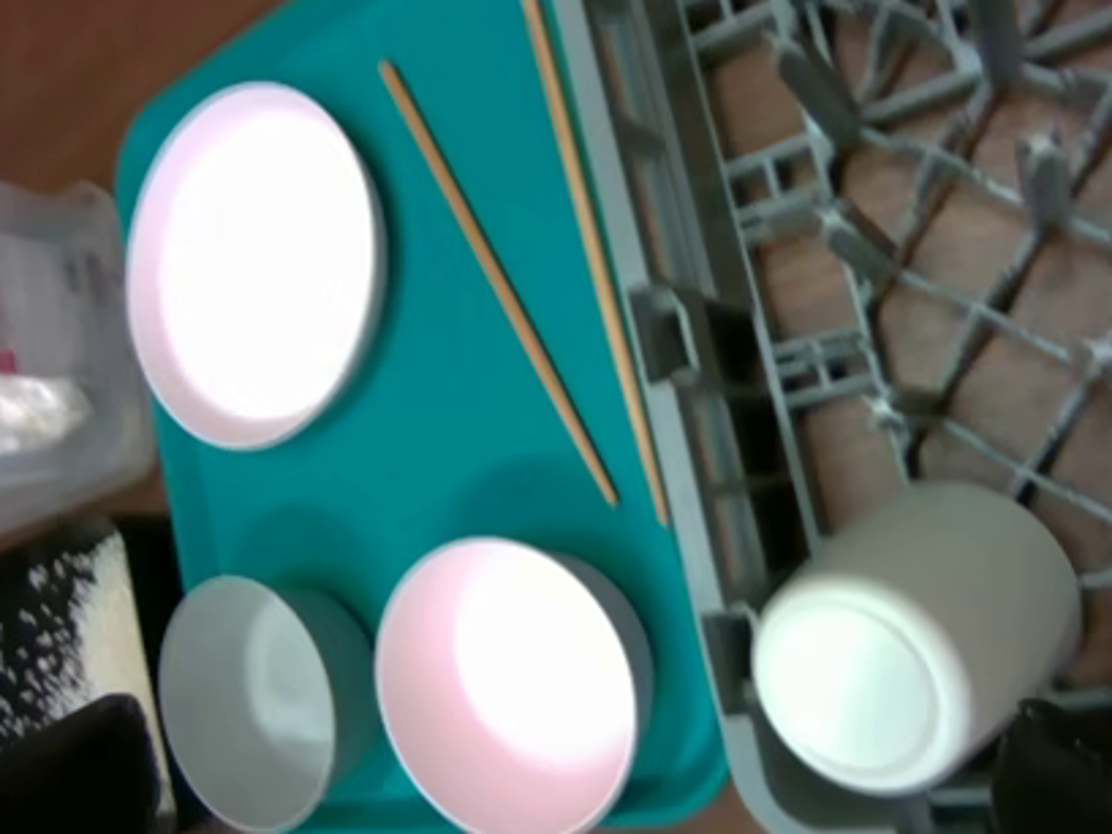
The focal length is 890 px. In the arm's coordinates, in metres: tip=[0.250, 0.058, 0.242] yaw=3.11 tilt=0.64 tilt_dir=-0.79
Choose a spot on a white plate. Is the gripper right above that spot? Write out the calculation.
White plate: at (256, 245)
Going straight down, the gripper lands at: (843, 560)
Gap right in the picture ≈ -0.328 m
Gap up in the picture ≈ 0.124 m
Picture right, in the arm's axes = (cos(yaw), sin(yaw)) = (cos(3.11), sin(3.11)) = (-1.000, 0.032)
Picture up, in the arm's axes = (-sin(yaw), cos(yaw)) = (-0.032, -1.000)
Move = gap right · picture right + gap up · picture up = -0.328 · (-1.000, 0.032) + 0.124 · (-0.032, -1.000) = (0.324, -0.134) m
Goal = tip + move = (0.250, 0.058) + (0.324, -0.134) = (0.574, -0.076) m
Distance to move = √(0.324² + (-0.134)²) = 0.351 m
Lined up (within 0.02 m)? 0.351 ≥ 0.02, so no
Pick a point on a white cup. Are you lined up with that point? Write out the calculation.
White cup: at (920, 628)
Going straight down, the gripper lands at: (843, 560)
Gap right in the picture ≈ 0.018 m
Gap up in the picture ≈ -0.013 m
Picture right, in the arm's axes = (cos(yaw), sin(yaw)) = (cos(3.11), sin(3.11)) = (-1.000, 0.032)
Picture up, in the arm's axes = (-sin(yaw), cos(yaw)) = (-0.032, -1.000)
Move = gap right · picture right + gap up · picture up = 0.018 · (-1.000, 0.032) + (-0.013) · (-0.032, -1.000) = (-0.018, 0.014) m
Goal = tip + move = (0.250, 0.058) + (-0.018, 0.014) = (0.232, 0.072) m
Distance to move = √((-0.018)² + 0.014²) = 0.023 m
Lined up (within 0.02 m)? 0.023 ≥ 0.02, so no
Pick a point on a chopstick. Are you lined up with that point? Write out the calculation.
Chopstick: at (390, 71)
Going straight down, the gripper lands at: (843, 560)
Gap right in the picture ≈ -0.238 m
Gap up in the picture ≈ 0.201 m
Picture right, in the arm's axes = (cos(yaw), sin(yaw)) = (cos(3.11), sin(3.11)) = (-1.000, 0.032)
Picture up, in the arm's axes = (-sin(yaw), cos(yaw)) = (-0.032, -1.000)
Move = gap right · picture right + gap up · picture up = -0.238 · (-1.000, 0.032) + 0.201 · (-0.032, -1.000) = (0.232, -0.209) m
Goal = tip + move = (0.250, 0.058) + (0.232, -0.209) = (0.482, -0.151) m
Distance to move = √(0.232² + (-0.209)²) = 0.312 m
Lined up (within 0.02 m)? 0.312 ≥ 0.02, so no
